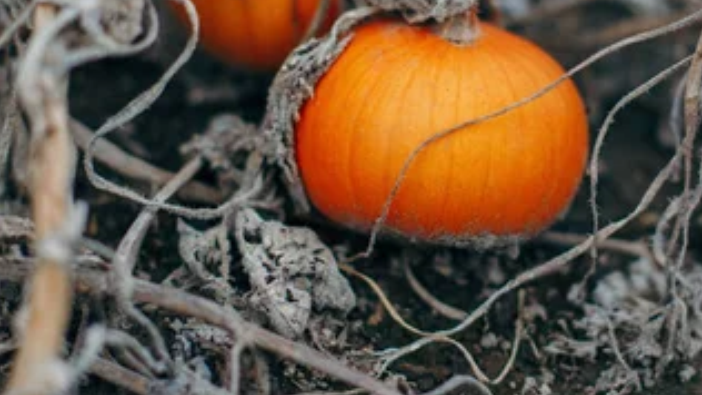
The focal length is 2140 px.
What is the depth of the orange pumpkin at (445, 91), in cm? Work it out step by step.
Endpoints: (293, 133), (589, 133)
Physical size ≈ 11.0 cm
Size in pixels = 589 − 293 = 296 px
Depth = focal length × physical size ÷ size in pixels = 2140 × 11.0 ÷ 296 = 79.5 cm
